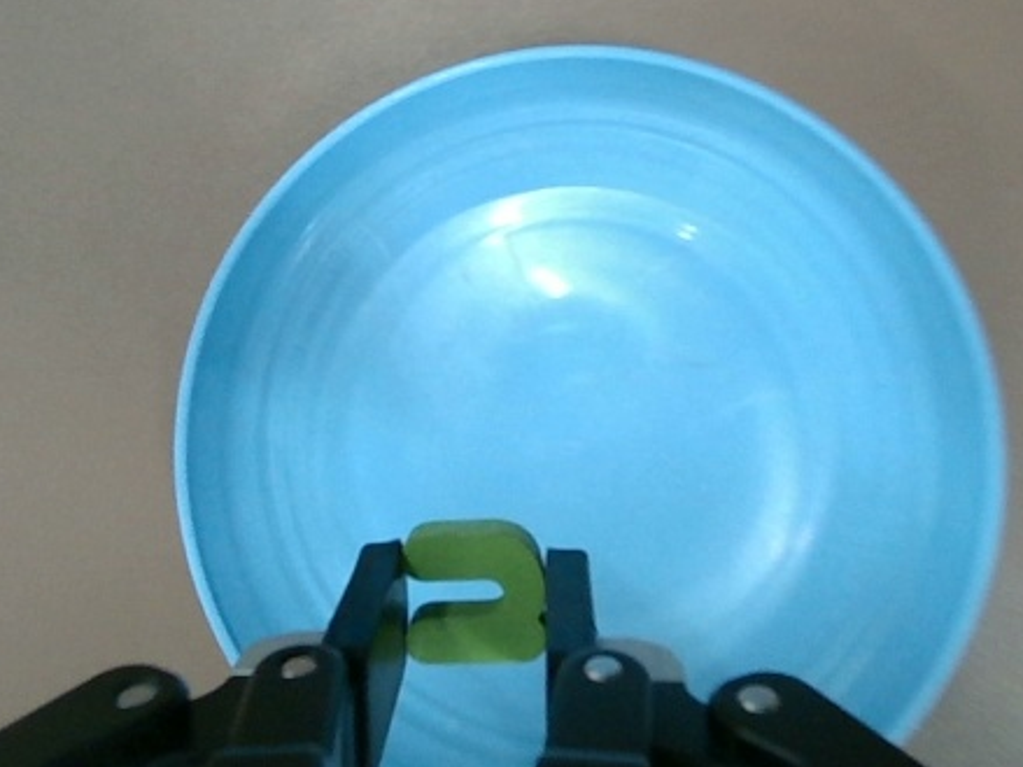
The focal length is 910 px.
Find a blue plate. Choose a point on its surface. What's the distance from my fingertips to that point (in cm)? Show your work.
Where the fingertips would meet: at (472, 633), depth: about 16.4 cm
Blue plate: at (593, 294), depth: about 23.6 cm
Ahead = object depth - fingertip depth = 23.6 - 16.4 = 7.2 cm
Right of the fingertips: about 2.7 cm
Down from the fingertips: about -6.2 cm
Straight-line distance = sqrt(ahead^2 + right^2 + down^2) = sqrt(7.2^2 + 2.7^2 + (-6.2)^2) = 9.9 cm
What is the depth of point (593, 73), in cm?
22.3
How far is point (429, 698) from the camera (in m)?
0.232
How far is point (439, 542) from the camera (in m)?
0.154
